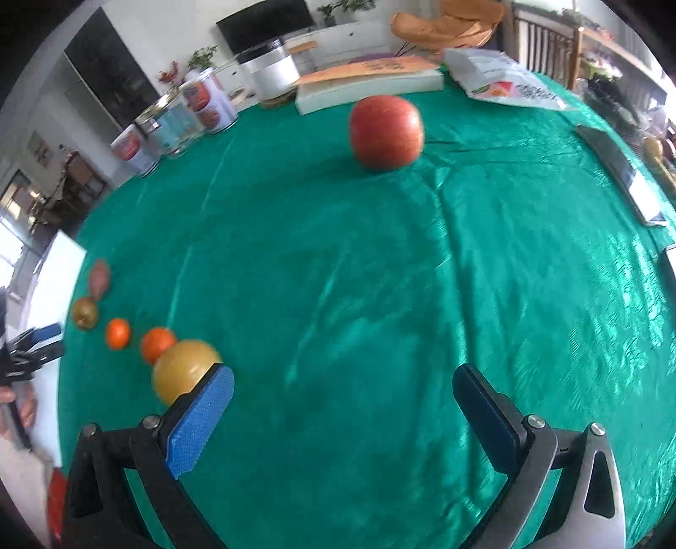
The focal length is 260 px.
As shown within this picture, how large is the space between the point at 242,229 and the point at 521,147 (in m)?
0.286

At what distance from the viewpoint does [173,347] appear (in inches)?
5.58

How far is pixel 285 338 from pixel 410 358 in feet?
0.261

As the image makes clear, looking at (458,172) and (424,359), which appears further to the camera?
(458,172)

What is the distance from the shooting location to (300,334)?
16.3 cm

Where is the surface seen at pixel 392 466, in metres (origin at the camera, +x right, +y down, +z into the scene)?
(0.028, 0.096, 0.116)

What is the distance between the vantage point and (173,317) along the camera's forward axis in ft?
0.649

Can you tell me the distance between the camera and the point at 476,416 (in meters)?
0.081

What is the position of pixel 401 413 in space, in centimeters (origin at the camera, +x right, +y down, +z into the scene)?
(3.3, 6.7, 12.8)

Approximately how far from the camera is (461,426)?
11.7 cm

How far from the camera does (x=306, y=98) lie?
0.272 meters

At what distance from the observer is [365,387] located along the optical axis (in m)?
0.140

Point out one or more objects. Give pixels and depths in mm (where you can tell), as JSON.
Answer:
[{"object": "green tablecloth", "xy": [338, 262], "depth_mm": 178}, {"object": "round red apple", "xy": [385, 131], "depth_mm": 156}, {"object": "white cabinet", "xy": [350, 36]}, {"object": "TV", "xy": [265, 21]}]

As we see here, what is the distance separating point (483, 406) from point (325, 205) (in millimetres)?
180

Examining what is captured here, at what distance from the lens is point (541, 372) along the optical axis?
0.114 m

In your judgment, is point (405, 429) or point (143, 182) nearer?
point (405, 429)

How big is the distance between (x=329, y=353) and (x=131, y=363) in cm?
21.2

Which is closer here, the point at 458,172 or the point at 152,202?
the point at 458,172
